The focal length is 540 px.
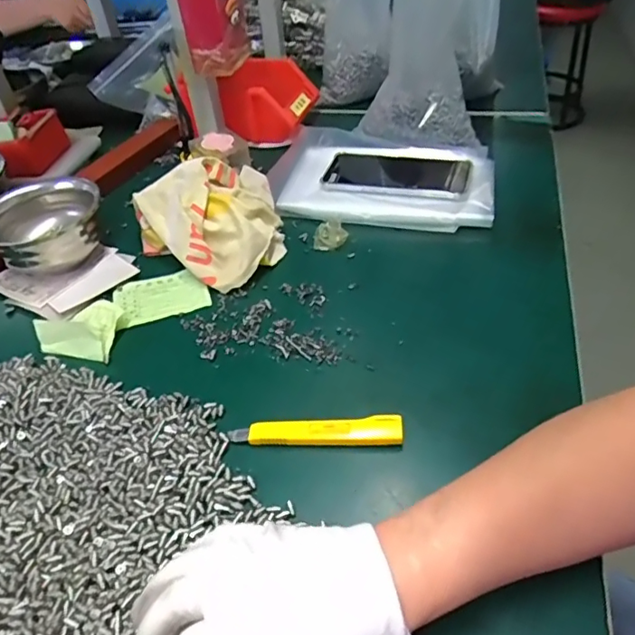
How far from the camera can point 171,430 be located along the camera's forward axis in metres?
0.41

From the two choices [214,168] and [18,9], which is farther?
[18,9]

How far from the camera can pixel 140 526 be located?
35.9cm

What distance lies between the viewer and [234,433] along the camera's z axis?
408mm

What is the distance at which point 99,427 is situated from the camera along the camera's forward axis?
0.41 meters

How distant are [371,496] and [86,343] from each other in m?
0.29

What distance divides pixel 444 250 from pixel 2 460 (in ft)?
1.44

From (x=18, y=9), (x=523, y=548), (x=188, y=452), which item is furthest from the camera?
(x=18, y=9)

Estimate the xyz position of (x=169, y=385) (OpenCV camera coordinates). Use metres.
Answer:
(-0.125, 0.058, 0.452)

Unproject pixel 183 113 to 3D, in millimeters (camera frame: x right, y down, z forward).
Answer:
(-169, -256, 674)

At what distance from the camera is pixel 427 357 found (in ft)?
1.53

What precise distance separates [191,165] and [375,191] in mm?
201

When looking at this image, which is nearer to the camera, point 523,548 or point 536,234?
point 523,548

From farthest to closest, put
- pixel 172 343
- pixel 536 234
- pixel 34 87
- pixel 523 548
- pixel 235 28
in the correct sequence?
pixel 34 87, pixel 235 28, pixel 536 234, pixel 172 343, pixel 523 548

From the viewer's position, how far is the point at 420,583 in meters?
0.26

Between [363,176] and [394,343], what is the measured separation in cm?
31.2

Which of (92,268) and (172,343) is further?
(92,268)

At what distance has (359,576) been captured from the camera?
26.3 cm

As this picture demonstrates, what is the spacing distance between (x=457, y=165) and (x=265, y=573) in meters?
0.53

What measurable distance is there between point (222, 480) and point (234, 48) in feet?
1.68

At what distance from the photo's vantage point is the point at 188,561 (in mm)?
286

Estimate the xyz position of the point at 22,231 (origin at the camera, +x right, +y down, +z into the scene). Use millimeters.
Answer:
(-315, -92, 572)

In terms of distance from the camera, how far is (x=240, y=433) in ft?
1.34
